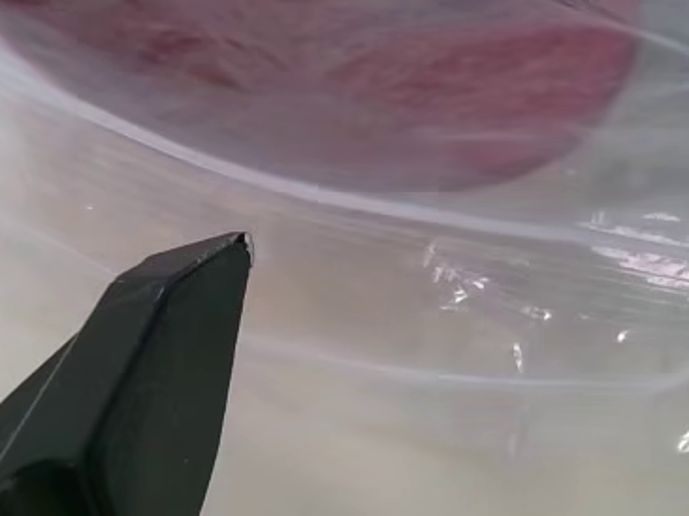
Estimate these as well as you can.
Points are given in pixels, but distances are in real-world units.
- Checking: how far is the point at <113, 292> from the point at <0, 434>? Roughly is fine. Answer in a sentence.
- The point at <113, 292> and the point at <0, 434> are 19 mm apart.
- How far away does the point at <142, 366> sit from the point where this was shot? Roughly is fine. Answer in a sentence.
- The point at <142, 366> appears at a camera distance of 71 mm.
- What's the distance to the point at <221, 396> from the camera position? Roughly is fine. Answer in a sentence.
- The point at <221, 396> sits 93 mm from the camera.
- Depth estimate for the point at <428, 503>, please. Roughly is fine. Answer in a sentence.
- From where the picture was taken, the point at <428, 503> is about 168 mm away.
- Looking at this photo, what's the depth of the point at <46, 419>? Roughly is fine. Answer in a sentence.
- The distance between the lens and the point at <46, 419> is 67 mm.
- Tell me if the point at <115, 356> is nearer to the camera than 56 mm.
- No
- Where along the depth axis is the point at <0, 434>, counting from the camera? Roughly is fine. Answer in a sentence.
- Seen from the camera, the point at <0, 434> lies at a depth of 67 mm.
